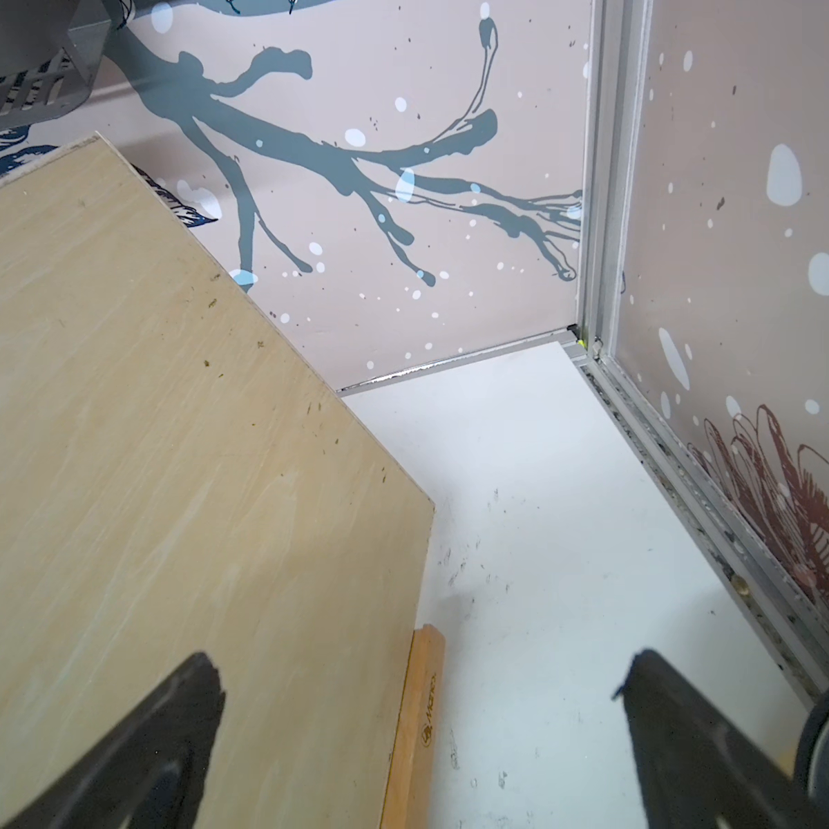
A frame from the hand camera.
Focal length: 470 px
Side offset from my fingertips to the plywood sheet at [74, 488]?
0.129 m left
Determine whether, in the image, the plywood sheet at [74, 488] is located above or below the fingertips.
above
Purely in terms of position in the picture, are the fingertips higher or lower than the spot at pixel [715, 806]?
higher
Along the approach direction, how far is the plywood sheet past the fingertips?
0.077 m
